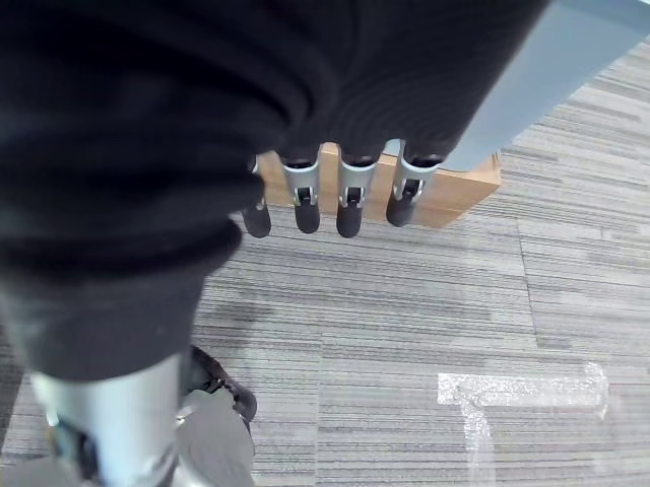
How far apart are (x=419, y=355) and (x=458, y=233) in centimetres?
28.5

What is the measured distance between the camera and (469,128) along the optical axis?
42.7 cm

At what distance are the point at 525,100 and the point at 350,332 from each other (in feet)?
1.425

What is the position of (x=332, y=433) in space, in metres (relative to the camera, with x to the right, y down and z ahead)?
(0.041, 0.300, 0.555)

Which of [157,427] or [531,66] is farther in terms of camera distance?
[531,66]

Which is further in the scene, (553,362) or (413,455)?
(553,362)

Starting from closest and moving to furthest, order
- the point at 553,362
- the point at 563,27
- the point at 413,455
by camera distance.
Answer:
1. the point at 563,27
2. the point at 413,455
3. the point at 553,362

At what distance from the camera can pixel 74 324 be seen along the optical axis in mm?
64

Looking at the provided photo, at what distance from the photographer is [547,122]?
87.1 cm

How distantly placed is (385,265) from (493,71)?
59.7 cm

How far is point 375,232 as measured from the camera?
681 mm

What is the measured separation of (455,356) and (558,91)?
46.8cm

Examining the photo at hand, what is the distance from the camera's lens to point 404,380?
60.3 centimetres

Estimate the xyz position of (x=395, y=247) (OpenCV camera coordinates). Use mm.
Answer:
(183, -24, 680)

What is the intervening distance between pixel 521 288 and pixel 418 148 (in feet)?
2.418

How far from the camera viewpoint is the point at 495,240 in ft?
2.394

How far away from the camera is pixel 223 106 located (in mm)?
61

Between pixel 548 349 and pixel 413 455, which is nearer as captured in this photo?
pixel 413 455

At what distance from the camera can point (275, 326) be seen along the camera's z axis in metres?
0.589

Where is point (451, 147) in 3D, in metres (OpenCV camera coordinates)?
(0.050, -0.039, 0.113)

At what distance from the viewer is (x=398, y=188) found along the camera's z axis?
0.513 feet

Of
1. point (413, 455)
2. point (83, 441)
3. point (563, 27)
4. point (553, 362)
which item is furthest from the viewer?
point (553, 362)

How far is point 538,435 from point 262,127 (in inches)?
31.42
